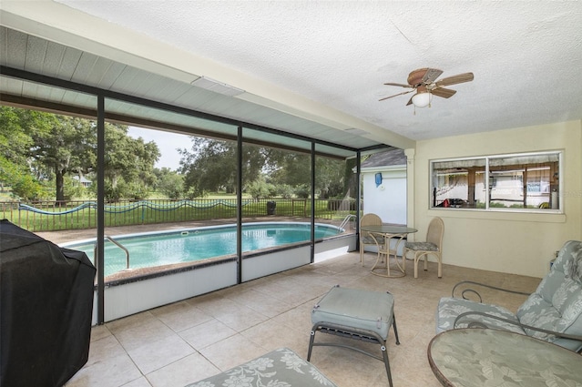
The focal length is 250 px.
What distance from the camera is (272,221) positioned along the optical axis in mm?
7003

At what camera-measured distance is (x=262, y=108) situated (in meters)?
3.62

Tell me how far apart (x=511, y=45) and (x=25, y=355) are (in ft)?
13.5

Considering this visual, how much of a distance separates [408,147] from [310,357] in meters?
4.89

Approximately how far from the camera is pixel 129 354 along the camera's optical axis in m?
2.29

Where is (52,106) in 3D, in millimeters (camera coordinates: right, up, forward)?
(-2785, 1019, 2977)

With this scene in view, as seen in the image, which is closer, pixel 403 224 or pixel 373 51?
pixel 373 51

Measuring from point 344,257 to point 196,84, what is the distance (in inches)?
191

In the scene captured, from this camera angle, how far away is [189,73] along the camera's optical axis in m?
2.23

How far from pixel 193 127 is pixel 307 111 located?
6.77 feet

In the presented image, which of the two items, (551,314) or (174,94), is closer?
(551,314)

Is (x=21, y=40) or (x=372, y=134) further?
(x=372, y=134)

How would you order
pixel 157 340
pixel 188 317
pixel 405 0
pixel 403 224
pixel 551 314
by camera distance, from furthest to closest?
pixel 403 224 → pixel 188 317 → pixel 157 340 → pixel 551 314 → pixel 405 0

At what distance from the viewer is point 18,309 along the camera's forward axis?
1.54 metres

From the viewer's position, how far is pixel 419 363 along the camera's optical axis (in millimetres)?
2197

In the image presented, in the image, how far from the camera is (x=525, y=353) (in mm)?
1444

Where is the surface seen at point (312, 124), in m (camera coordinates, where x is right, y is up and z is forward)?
(0.38, 1.21, 4.44)

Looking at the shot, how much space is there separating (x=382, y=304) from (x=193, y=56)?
2761 mm

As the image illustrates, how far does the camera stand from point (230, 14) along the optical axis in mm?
1709

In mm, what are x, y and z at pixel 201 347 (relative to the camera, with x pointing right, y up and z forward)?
(-847, -1463, 2414)

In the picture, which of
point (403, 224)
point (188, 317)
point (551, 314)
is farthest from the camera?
point (403, 224)

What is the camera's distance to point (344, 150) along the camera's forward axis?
6.49 metres

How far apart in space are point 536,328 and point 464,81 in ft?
6.49
